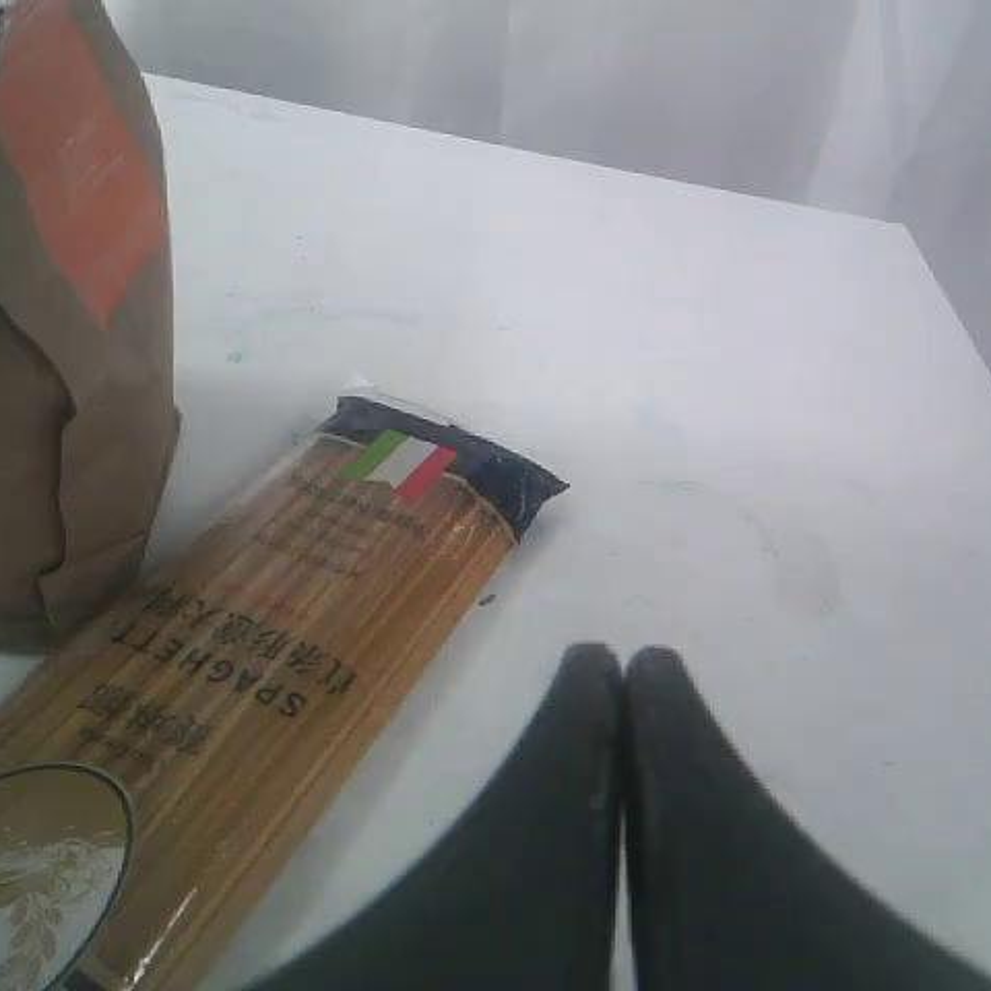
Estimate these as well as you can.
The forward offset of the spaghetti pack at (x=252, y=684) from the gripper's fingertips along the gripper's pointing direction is 13.1 centimeters.
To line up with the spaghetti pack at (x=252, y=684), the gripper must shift left.
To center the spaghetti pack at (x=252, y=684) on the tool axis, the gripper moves 9.4 centimeters to the left and 8.0 centimeters down.
